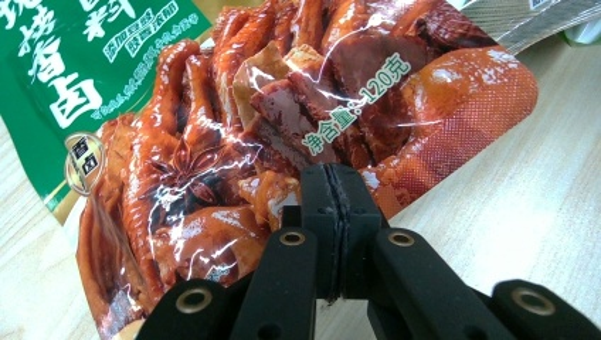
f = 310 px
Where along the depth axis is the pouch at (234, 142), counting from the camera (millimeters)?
approx. 107 millimeters

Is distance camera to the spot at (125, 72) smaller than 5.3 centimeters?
no

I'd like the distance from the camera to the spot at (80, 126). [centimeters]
approx. 12.8 centimeters

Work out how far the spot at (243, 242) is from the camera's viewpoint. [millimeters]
approx. 97 millimeters

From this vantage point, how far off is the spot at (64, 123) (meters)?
approx. 0.131 meters

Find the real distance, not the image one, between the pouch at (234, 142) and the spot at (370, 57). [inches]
approx. 2.1 inches

